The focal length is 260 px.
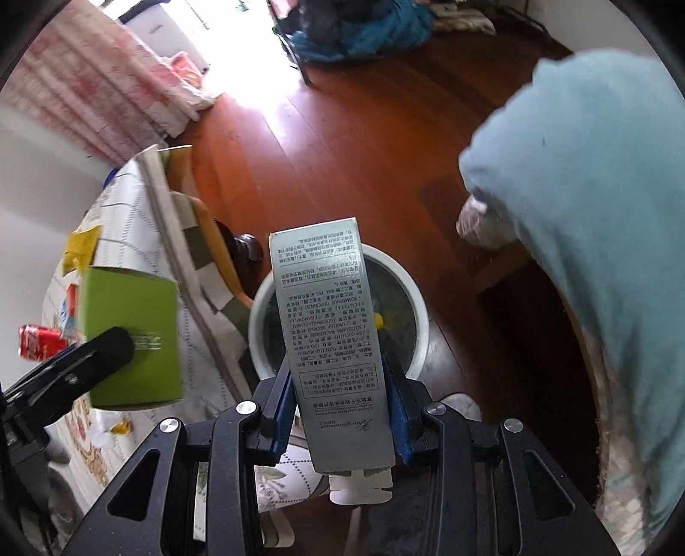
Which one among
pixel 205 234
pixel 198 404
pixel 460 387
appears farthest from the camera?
pixel 460 387

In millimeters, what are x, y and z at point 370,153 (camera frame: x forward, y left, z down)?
(662, -85, -385)

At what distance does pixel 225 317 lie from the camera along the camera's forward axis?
0.383 metres

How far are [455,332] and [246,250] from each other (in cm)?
54.1

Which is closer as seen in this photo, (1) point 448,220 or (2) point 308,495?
(2) point 308,495

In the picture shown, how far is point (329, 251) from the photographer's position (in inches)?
3.70

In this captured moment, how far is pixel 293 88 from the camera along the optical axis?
80.3 centimetres

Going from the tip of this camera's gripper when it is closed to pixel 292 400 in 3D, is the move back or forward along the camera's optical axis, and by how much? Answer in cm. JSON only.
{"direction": "back", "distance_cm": 3.8}

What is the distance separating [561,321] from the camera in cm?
46.8

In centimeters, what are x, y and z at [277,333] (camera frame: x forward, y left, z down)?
(39.6, 9.6, 6.5)

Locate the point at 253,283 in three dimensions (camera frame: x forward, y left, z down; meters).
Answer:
(0.656, 0.221, -0.022)

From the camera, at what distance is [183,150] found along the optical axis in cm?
38.0

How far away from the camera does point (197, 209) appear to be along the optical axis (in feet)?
1.372

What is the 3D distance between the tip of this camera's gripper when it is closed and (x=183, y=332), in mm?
235

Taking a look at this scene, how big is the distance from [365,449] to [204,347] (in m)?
0.273

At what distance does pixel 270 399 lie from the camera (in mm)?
83

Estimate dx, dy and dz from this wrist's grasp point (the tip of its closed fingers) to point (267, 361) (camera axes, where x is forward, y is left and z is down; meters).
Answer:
(0.228, 0.103, 0.062)

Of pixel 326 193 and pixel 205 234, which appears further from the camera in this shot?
pixel 326 193

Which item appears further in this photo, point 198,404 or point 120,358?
point 198,404

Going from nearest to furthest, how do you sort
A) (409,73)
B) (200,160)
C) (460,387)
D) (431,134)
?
(460,387)
(431,134)
(409,73)
(200,160)

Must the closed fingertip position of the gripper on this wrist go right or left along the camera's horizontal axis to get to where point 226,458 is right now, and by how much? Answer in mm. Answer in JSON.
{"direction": "left", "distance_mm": 30}

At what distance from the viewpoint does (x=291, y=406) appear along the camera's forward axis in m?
0.089

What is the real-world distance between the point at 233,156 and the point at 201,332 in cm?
74.9

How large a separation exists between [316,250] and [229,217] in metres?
0.757

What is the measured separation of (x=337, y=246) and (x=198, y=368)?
0.862 ft

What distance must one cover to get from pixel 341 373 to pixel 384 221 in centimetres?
57.3

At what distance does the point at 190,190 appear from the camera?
450 millimetres
